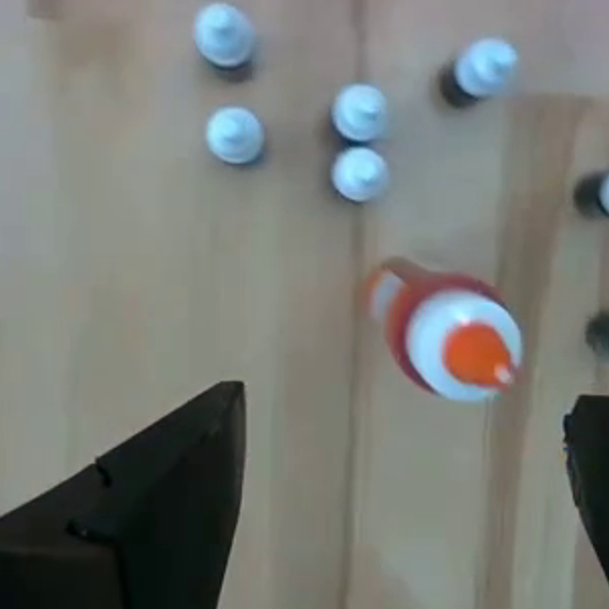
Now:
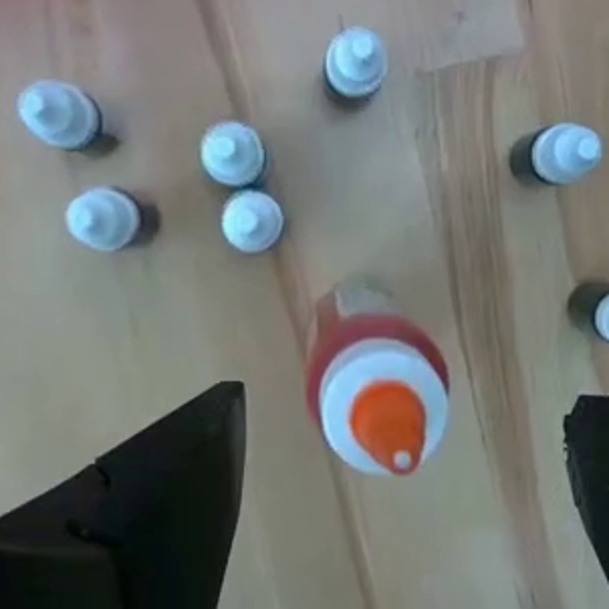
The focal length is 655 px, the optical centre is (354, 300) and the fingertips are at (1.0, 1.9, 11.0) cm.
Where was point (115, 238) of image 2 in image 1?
[243, 154]
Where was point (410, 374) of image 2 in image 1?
[500, 324]
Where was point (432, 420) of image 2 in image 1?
[508, 366]
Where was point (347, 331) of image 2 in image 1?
[438, 281]
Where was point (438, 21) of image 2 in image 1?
[549, 56]
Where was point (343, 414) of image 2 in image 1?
[438, 342]
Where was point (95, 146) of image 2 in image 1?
[236, 71]
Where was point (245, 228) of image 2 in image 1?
[364, 176]
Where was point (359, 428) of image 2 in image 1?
[452, 355]
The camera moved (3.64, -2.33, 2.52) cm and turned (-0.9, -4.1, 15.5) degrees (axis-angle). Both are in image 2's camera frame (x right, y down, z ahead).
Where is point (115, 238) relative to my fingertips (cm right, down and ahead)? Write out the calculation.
Same point in image 1: (243, 154)
Lens distortion: small
Corrected for the turn = (243, 154) rotated by (0.9, 4.1, -15.5) degrees = (254, 174)
Shift in x = 254 - 115 = 139 px
Pixels from centre = 254 - 354 = -100 px
Depth = (focal length * move right - pixels from centre * move ahead) / shift = (655 * 3.64 - (-100) * 2.52) / 139 = (2384.2 - (-252)) / 139 = 2636.2 / 139 = 19.0 cm
Right of the camera = (x - centre x) * depth / focal length = (115 - 354) * 19.0 / 655 = -6.9 cm
Down from the camera = (y - centre y) * depth / focal length = (238 - 300) * 19.0 / 655 = -1.8 cm
From the fingertips = (right, down, depth) - fingertips = (-6.9, -1.8, 19.0) - (1.0, 1.9, 11.0) = (-7.9, -3.7, 8.0) cm
Between the fingers? no
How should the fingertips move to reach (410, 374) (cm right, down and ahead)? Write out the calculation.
Same point in image 1: (500, 324)
Lens distortion: small
Corrected for the turn = (500, 324) rotated by (0.9, 4.1, -15.5) degrees = (549, 267)
Shift in x = 549 - 410 = 139 px
Pixels from centre = 549 - 354 = 195 px
Depth = (focal length * move right - pixels from centre * move ahead) / shift = (655 * 3.64 - 195 * 2.52) / 139 = (2384.2 - 491.4) / 139 = 1892.8 / 139 = 13.6 cm
Right of the camera = (x - centre x) * depth / focal length = (410 - 354) * 13.6 / 655 = 1.2 cm
Down from the camera = (y - centre y) * depth / focal length = (374 - 300) * 13.6 / 655 = 1.5 cm
From the fingertips = (right, down, depth) - fingertips = (1.2, 1.5, 13.6) - (1.0, 1.9, 11.0) = (0.2, -0.4, 2.6) cm
Between the fingers? no
